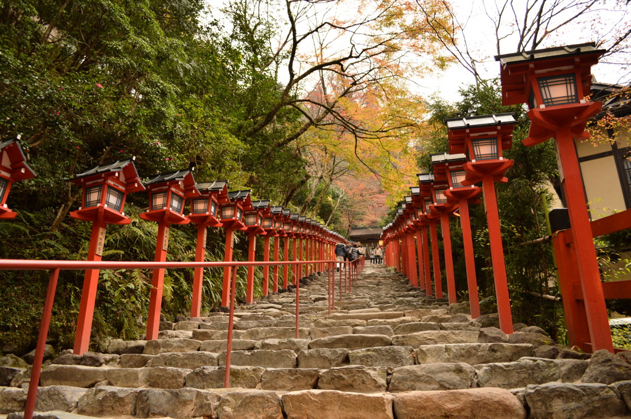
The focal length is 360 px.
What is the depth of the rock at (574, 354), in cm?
323.9
